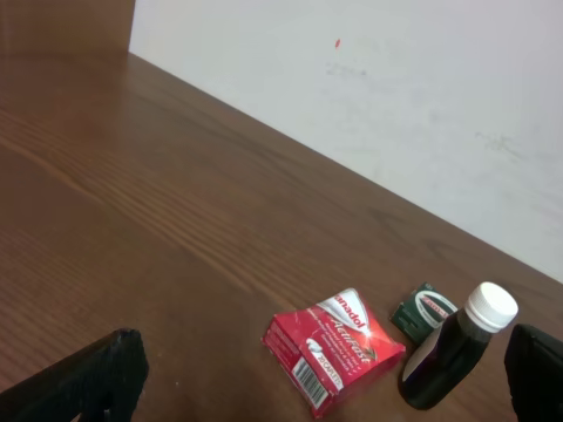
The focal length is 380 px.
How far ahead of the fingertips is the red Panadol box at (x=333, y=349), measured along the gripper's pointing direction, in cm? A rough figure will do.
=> 13 centimeters.
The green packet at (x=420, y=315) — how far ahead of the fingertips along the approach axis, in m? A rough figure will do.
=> 0.21 meters or so.
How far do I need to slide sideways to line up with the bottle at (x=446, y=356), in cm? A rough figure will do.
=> Approximately 9 centimeters to the right.
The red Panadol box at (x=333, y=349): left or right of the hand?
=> Right, I think.
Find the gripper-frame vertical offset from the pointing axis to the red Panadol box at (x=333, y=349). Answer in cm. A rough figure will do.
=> The gripper should go 13 centimeters down.
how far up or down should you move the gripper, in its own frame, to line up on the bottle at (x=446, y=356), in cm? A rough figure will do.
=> For the arm to point straight at the bottle at (x=446, y=356), its up/down shift in gripper coordinates is 14 centimeters down.
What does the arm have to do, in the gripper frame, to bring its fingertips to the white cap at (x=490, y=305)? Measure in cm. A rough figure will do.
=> In the gripper's frame, the offset from the fingertips to the white cap at (x=490, y=305) is 12 centimeters to the right, 10 centimeters down and 13 centimeters forward.
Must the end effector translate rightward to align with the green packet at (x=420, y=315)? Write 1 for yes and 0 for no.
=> 1
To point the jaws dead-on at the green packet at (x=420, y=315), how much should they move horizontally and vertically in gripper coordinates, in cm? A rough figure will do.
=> The gripper should go 10 centimeters to the right and 17 centimeters down.
